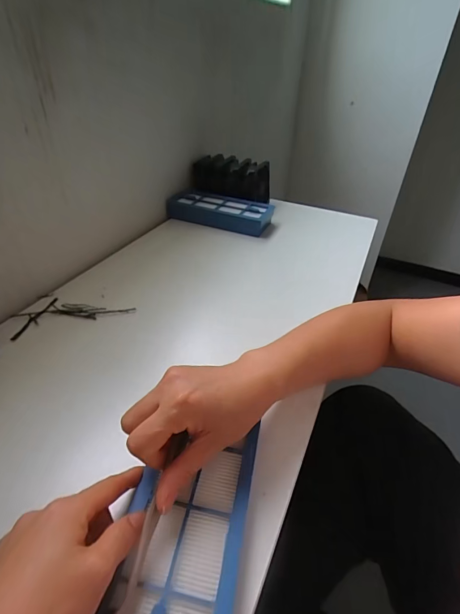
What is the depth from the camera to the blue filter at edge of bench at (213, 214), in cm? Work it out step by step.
Opposite edges: (166, 205), (271, 221)
Physical span across the line of sight ≈ 22.0 cm
Span in the image = √((271 − 166)² + (221 − 205)²) = 106 px
Focal length ≈ 350 px
Depth = focal length × physical span / span in the image = 350 × 22.0 / 106 = 72.6 cm
